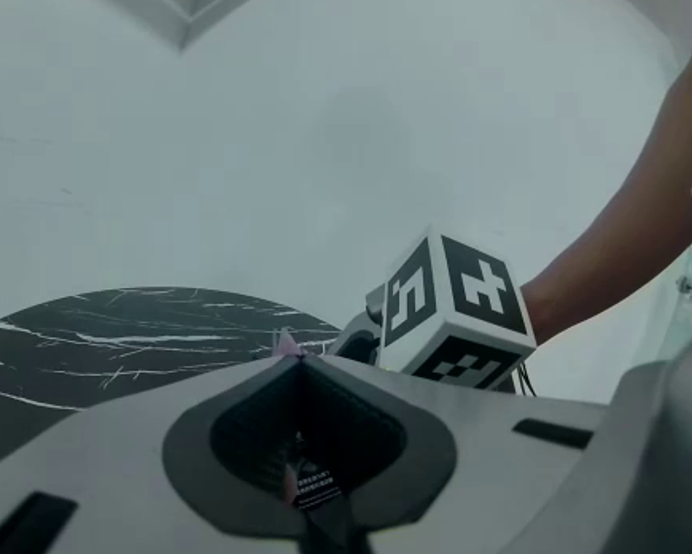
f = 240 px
Prompt: Say how far the point at (164, 58) is from the point at (132, 45). In inches, please.
Response: 6.6 in

Prompt: Say how far the point at (136, 355) is from the point at (190, 102). In inches, please.
Response: 36.6 in

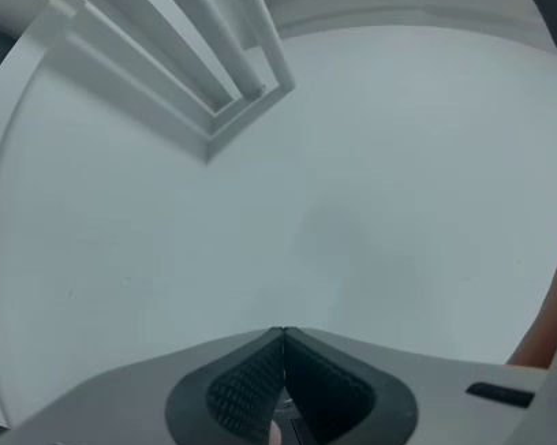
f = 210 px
Prompt: Say how far the point at (387, 107) is from the point at (153, 59). In inches, please.
Response: 44.8 in

Prompt: Say how far the point at (190, 204) is from the point at (116, 109). In inches, please.
Response: 22.8 in

